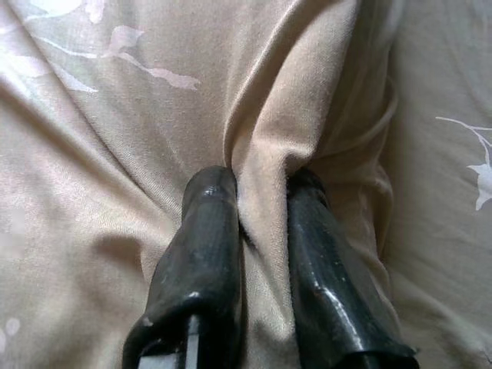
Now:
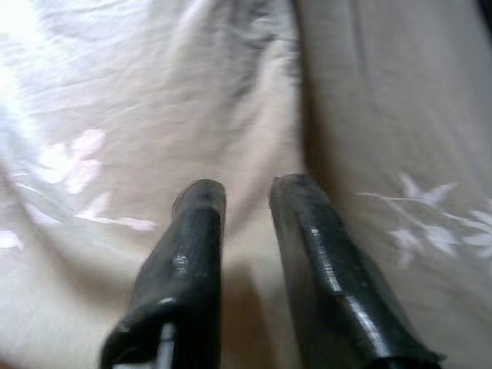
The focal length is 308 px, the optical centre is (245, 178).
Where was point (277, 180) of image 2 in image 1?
moved
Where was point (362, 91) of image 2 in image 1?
out of view
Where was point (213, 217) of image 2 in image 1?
on the gripper
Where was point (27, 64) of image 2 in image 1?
out of view
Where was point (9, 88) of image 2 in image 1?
out of view
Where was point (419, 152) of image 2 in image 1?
out of view
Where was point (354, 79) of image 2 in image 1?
out of view
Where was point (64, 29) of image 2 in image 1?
out of view
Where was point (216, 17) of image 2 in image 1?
out of view
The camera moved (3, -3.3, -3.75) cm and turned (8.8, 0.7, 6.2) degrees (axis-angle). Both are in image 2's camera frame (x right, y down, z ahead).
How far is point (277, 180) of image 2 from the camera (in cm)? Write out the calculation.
In image 1: it moved, so can't triangulate
Depth by eye ~ 9.9 cm
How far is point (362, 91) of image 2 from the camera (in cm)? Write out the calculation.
In image 1: out of view, so can't triangulate
Depth by eye ~ 26.9 cm
